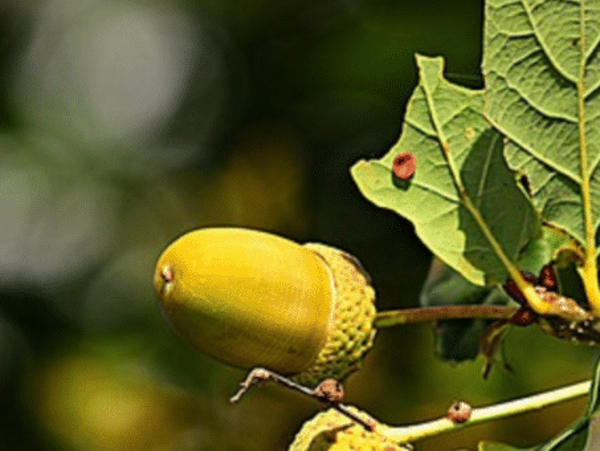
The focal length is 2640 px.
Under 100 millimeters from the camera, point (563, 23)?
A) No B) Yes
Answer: A
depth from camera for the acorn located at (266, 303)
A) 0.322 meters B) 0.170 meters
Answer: A
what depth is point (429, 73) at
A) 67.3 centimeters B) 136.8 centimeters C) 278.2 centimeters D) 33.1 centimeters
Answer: D
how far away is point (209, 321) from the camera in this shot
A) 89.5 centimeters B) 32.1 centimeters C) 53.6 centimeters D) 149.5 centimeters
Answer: B
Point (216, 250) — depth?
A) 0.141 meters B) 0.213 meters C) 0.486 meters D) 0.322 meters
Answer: D
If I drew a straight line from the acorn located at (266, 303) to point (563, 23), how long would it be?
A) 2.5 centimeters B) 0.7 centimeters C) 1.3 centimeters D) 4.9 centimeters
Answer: D
